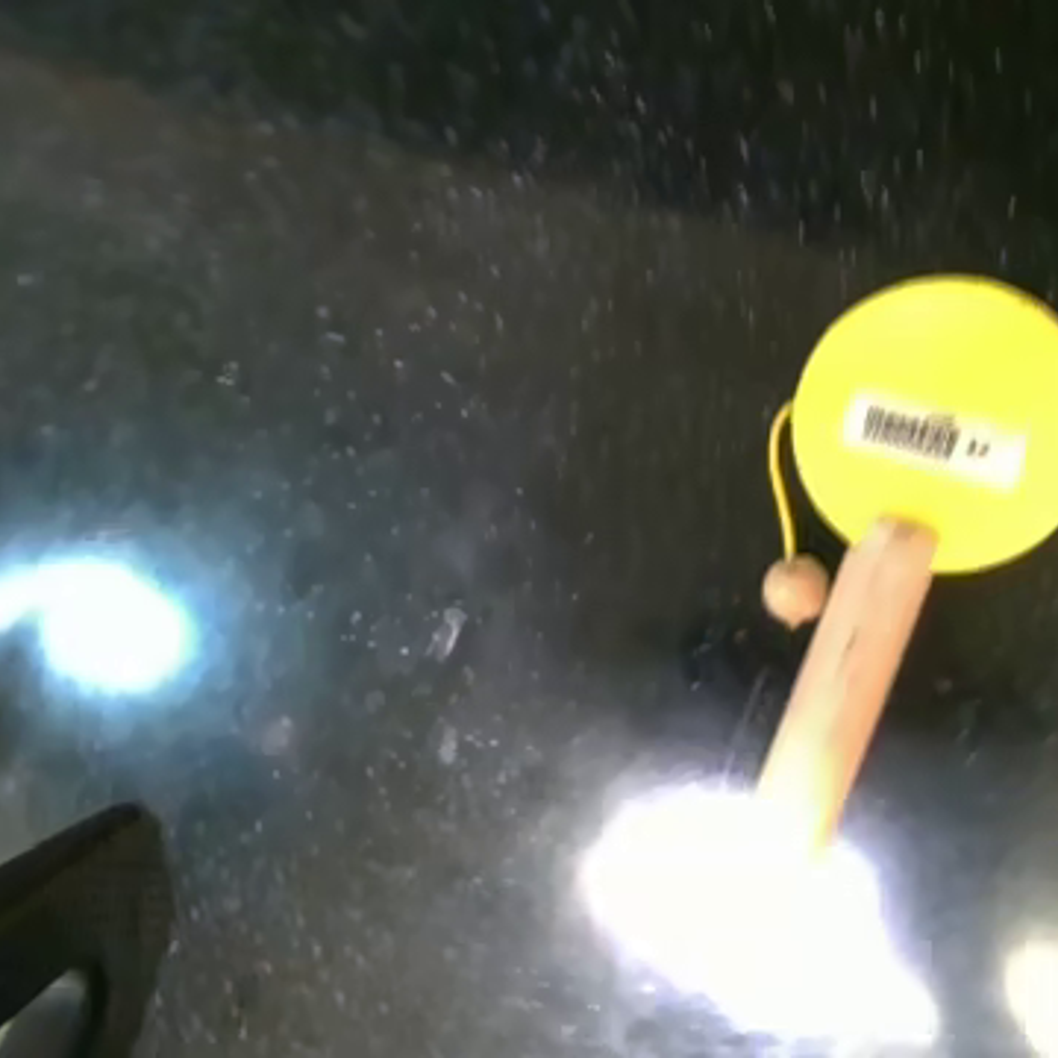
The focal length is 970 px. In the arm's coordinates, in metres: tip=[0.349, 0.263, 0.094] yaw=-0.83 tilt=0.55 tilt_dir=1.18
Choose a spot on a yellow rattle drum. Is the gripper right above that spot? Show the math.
Yellow rattle drum: at (950, 427)
Where the gripper would land: (714, 702)
Offset right in the image ≈ 0.040 m
Offset up in the image ≈ 0.049 m
Image right, in the arm's axes = (cos(yaw), sin(yaw)) = (cos(-0.83), sin(-0.83)) = (0.675, -0.738)
Image up, in the arm's axes = (-sin(yaw), cos(yaw)) = (0.738, 0.675)
Move = offset right · image right + offset up · image up = 0.040 · (0.675, -0.738) + 0.049 · (0.738, 0.675) = (0.063, 0.004) m
Goal = tip + move = (0.349, 0.263) + (0.063, 0.004) = (0.412, 0.267) m
Length of the move = √(0.063² + 0.004²) = 0.063 m
Lined up (within 0.02 m)? 0.063 ≥ 0.02, so no
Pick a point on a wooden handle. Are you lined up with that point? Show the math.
Wooden handle: at (853, 677)
Where the gripper would land: (714, 702)
Offset right in the image ≈ 0.025 m
Offset up in the image ≈ 0.008 m
Image right, in the arm's axes = (cos(yaw), sin(yaw)) = (cos(-0.83), sin(-0.83)) = (0.675, -0.738)
Image up, in the arm's axes = (-sin(yaw), cos(yaw)) = (0.738, 0.675)
Move = offset right · image right + offset up · image up = 0.025 · (0.675, -0.738) + 0.008 · (0.738, 0.675) = (0.023, -0.013) m
Goal = tip + move = (0.349, 0.263) + (0.023, -0.013) = (0.372, 0.250) m
Length of the move = √(0.023² + (-0.013)²) = 0.026 m
Lined up (within 0.02 m)? 0.026 ≥ 0.02, so no
